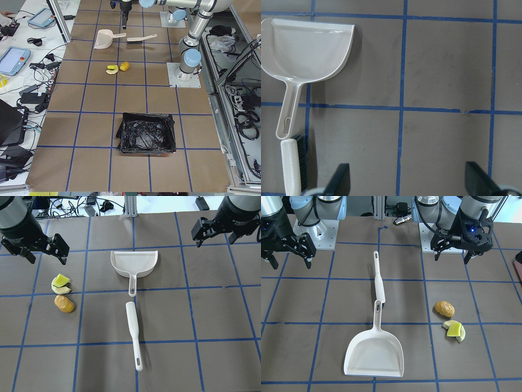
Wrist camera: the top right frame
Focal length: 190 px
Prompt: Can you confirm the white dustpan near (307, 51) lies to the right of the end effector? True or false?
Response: false

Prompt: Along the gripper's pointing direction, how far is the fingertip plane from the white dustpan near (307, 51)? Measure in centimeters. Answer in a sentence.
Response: The fingertips would come level with the white dustpan near (307, 51) after a forward move of 34.2 cm.

